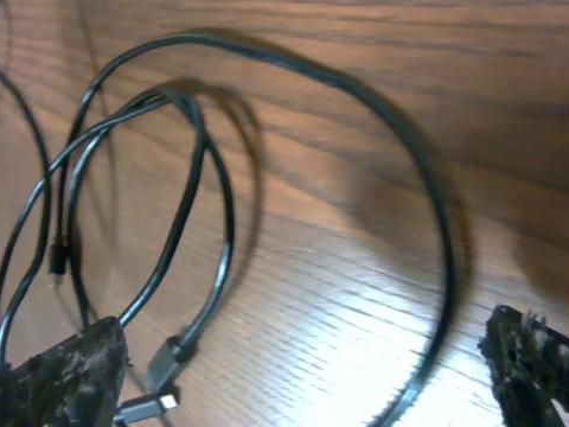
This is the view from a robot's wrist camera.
(1) Depth estimate for the spot at (x=109, y=246), please.
(1) 9.1 inches (2) 5.0 inches (3) 2.7 inches (4) 16.7 inches
Solution: 1
(2) Which is closest to the camera between the spot at (x=282, y=312) and the spot at (x=568, y=44)?
(1) the spot at (x=568, y=44) (2) the spot at (x=282, y=312)
Solution: 1
(3) How far does the spot at (x=272, y=203) lie from the point of view of this shot?
(1) 6.5 inches (2) 3.5 inches
Solution: 1
(4) Camera-wise, the spot at (x=411, y=176) or the spot at (x=281, y=24), which is closer?
(1) the spot at (x=281, y=24) (2) the spot at (x=411, y=176)
Solution: 2
(5) What's the depth to the spot at (x=344, y=58)?
(1) 3.5 inches (2) 5.8 inches (3) 2.1 inches (4) 1.3 inches
Solution: 2
(6) What's the length of the vector from the spot at (x=568, y=44) to the spot at (x=411, y=176)?
(1) 0.9 inches (2) 1.4 inches (3) 2.3 inches (4) 0.5 inches
Solution: 3
